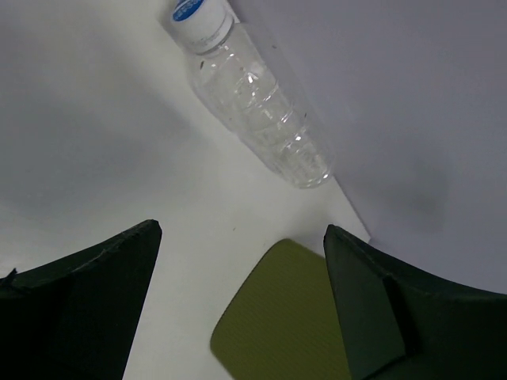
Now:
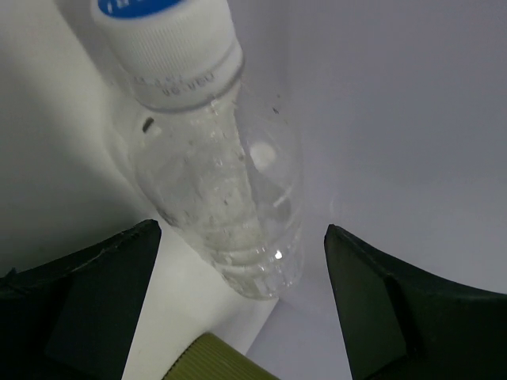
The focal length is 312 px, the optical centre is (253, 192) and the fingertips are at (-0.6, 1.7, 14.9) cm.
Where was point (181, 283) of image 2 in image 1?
[252, 184]
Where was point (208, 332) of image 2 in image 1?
[288, 239]
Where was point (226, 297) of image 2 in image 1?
[302, 207]
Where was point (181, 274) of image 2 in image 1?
[250, 175]
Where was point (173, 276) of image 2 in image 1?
[244, 175]
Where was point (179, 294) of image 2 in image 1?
[252, 193]
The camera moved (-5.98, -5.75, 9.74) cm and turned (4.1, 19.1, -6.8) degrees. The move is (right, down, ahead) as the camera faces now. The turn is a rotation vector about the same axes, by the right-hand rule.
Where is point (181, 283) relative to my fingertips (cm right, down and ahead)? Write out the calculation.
In image 1: (252, 184)
Lens distortion: small
Corrected for the turn = (252, 184) rotated by (-4.1, -19.1, 6.8) degrees = (144, 200)
Shift in y = 200 - 283 = -83 px
Pixels from centre = 200 - 192 = 8 px
Depth = (focal length · move down - pixels from centre · move ahead) / shift = (312 · (-5.75) - 8 · 9.74) / (-83) = (-1794 - 77.92) / (-83) = -1871.92 / (-83) = 22.6 cm
Right of the camera = (x - centre x) · depth / focal length = (181 - 253) · 22.6 / 312 = -5.2 cm
Down from the camera = (y - centre y) · depth / focal length = (283 - 192) · 22.6 / 312 = 6.6 cm
Offset = (right, down, depth) - fingertips = (-5.2, 6.6, 22.6) - (-0.6, 1.7, 14.9) = (-4.6, 4.9, 7.7) cm
Between the fingers? no
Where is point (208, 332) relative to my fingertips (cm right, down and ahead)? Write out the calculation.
In image 1: (288, 239)
Lens distortion: small
Corrected for the turn = (288, 239) rotated by (-4.1, -19.1, 6.8) degrees = (175, 261)
Shift in y = 261 - 332 = -71 px
Pixels from centre = 261 - 192 = 69 px
Depth = (focal length · move down - pixels from centre · move ahead) / shift = (312 · (-5.75) - 69 · 9.74) / (-71) = (-1794 - 672.06) / (-71) = -2466.06 / (-71) = 34.7 cm
Right of the camera = (x - centre x) · depth / focal length = (208 - 253) · 34.7 / 312 = -5.0 cm
Down from the camera = (y - centre y) · depth / focal length = (332 - 192) · 34.7 / 312 = 15.6 cm
Offset = (right, down, depth) - fingertips = (-5.0, 15.6, 34.7) - (-0.6, 1.7, 14.9) = (-4.4, 13.9, 19.8) cm
Between the fingers? no
